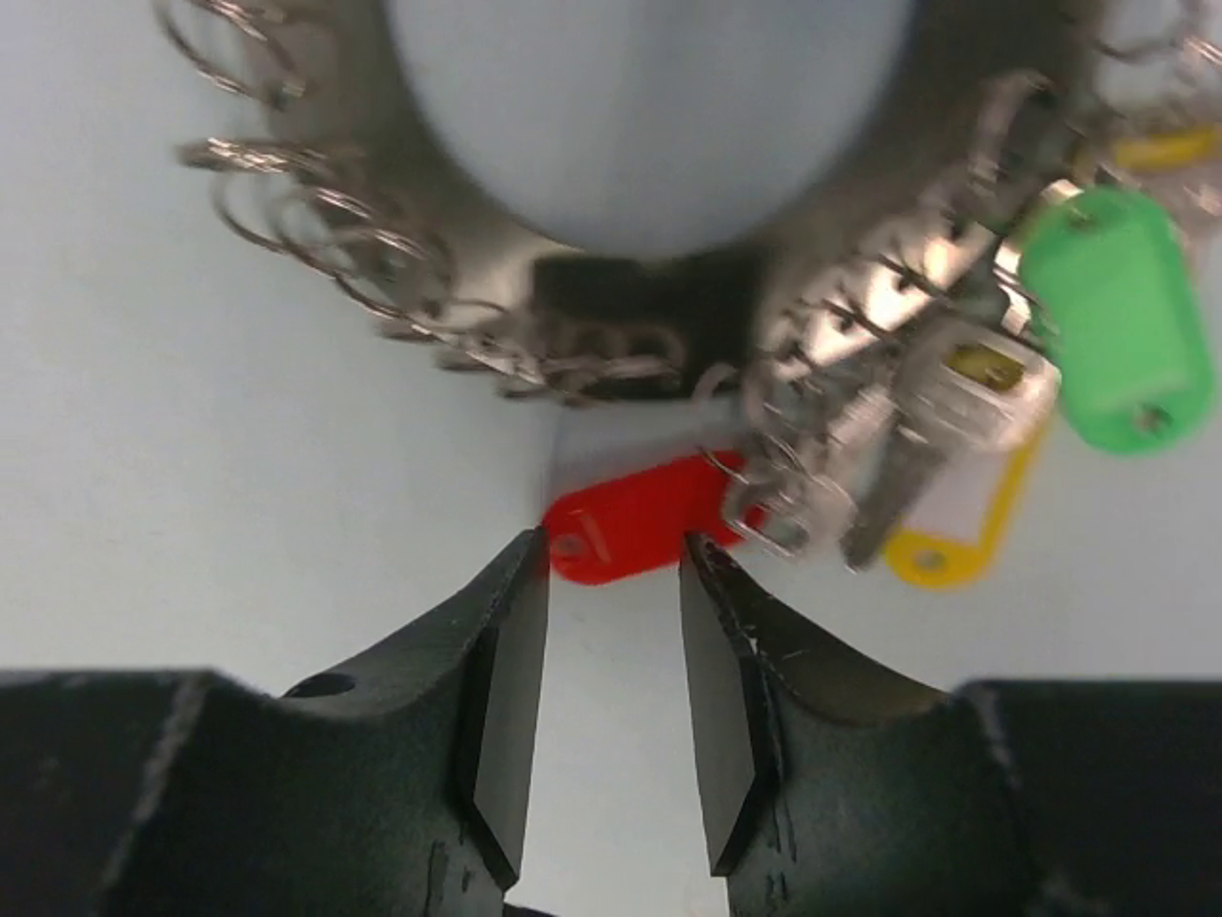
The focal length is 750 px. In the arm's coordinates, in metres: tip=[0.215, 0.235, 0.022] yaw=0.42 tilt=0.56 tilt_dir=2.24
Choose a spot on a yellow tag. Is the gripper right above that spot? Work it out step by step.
Yellow tag: at (965, 545)
Going straight down, the gripper lands at: (617, 536)
Gap right in the picture ≈ 0.070 m
Gap up in the picture ≈ -0.002 m
Picture right, in the arm's axes = (cos(yaw), sin(yaw)) = (cos(0.42), sin(0.42)) = (0.913, 0.408)
Picture up, in the arm's axes = (-sin(yaw), cos(yaw)) = (-0.408, 0.913)
Move = gap right × picture right + gap up × picture up = 0.070 × (0.913, 0.408) + (-0.002) × (-0.408, 0.913) = (0.065, 0.027) m
New position = tip + move = (0.215, 0.235) + (0.065, 0.027) = (0.280, 0.262) m
Length of the move = √(0.065² + 0.027²) = 0.070 m
Lined up (within 0.02 m)? 0.070 ≥ 0.02, so no
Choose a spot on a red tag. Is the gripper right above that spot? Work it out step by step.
Red tag: at (640, 526)
Going straight down, the gripper lands at: (617, 536)
Gap right in the picture ≈ 0.004 m
Gap up in the picture ≈ 0.002 m
Picture right, in the arm's axes = (cos(yaw), sin(yaw)) = (cos(0.42), sin(0.42)) = (0.913, 0.408)
Picture up, in the arm's axes = (-sin(yaw), cos(yaw)) = (-0.408, 0.913)
Move = gap right × picture right + gap up × picture up = 0.004 × (0.913, 0.408) + 0.002 × (-0.408, 0.913) = (0.003, 0.003) m
New position = tip + move = (0.215, 0.235) + (0.003, 0.003) = (0.218, 0.238) m
Length of the move = √(0.003² + 0.003²) = 0.004 m
Lined up (within 0.02 m)? 0.004 < 0.02, so yes
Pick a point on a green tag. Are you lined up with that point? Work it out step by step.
Green tag: at (1117, 325)
Going straight down, the gripper lands at: (617, 536)
Gap right in the picture ≈ 0.087 m
Gap up in the picture ≈ 0.045 m
Picture right, in the arm's axes = (cos(yaw), sin(yaw)) = (cos(0.42), sin(0.42)) = (0.913, 0.408)
Picture up, in the arm's axes = (-sin(yaw), cos(yaw)) = (-0.408, 0.913)
Move = gap right × picture right + gap up × picture up = 0.087 × (0.913, 0.408) + 0.045 × (-0.408, 0.913) = (0.061, 0.077) m
New position = tip + move = (0.215, 0.235) + (0.061, 0.077) = (0.276, 0.312) m
Length of the move = √(0.061² + 0.077²) = 0.098 m
Lined up (within 0.02 m)? 0.098 ≥ 0.02, so no
